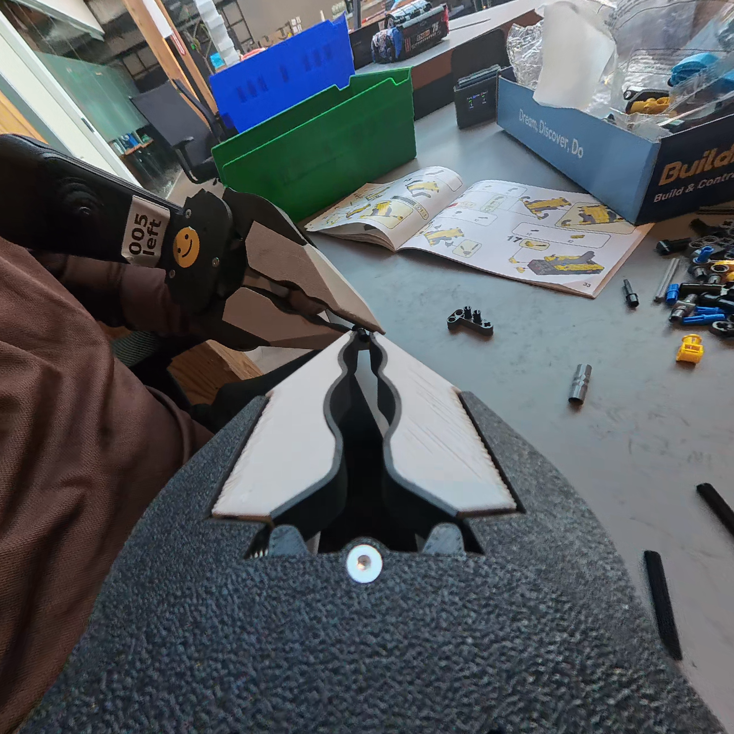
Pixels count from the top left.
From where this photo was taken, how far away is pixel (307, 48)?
578 mm
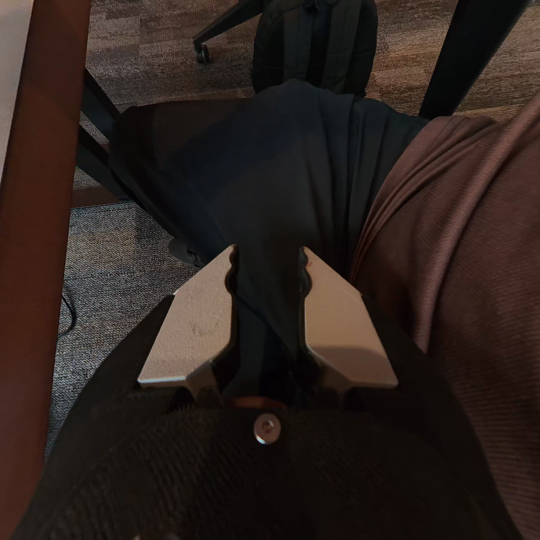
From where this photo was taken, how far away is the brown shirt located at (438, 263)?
109 mm
